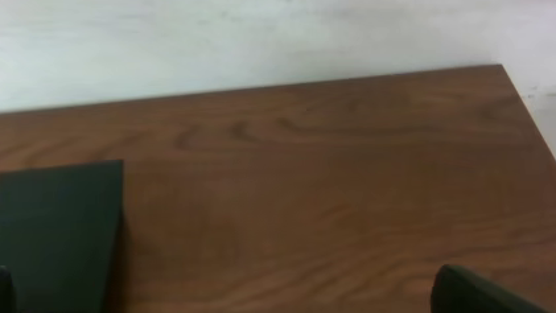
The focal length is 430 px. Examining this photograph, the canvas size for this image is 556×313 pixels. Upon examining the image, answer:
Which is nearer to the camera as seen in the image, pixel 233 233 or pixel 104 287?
pixel 104 287

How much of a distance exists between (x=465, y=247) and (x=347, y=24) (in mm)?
357

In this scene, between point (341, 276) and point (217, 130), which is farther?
point (217, 130)

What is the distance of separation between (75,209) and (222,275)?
23.6cm

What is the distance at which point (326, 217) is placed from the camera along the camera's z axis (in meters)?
0.622

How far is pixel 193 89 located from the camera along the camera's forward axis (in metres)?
0.726

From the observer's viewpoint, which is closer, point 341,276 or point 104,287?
point 104,287

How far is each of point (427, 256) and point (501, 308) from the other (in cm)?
55.6

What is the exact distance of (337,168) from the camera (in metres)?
0.662

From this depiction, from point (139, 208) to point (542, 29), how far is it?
697 millimetres

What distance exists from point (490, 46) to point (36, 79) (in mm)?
753

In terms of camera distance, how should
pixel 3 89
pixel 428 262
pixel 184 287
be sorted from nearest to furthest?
pixel 184 287 < pixel 428 262 < pixel 3 89

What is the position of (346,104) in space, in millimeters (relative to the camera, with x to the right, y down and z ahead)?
(110, -85, 722)

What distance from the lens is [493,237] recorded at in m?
0.623

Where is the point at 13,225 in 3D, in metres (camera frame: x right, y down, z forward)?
(-0.380, 0.100, 0.574)

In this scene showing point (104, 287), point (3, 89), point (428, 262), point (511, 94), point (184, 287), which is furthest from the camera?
point (511, 94)

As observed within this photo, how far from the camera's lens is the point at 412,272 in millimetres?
592

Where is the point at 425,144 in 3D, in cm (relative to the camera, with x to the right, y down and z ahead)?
(22.3, -1.9, 69.3)

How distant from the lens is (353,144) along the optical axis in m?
0.685

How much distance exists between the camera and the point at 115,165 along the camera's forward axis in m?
0.640

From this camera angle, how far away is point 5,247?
0.538 metres

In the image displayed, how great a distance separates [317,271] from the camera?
1.914ft

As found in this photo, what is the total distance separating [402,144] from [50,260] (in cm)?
53.2
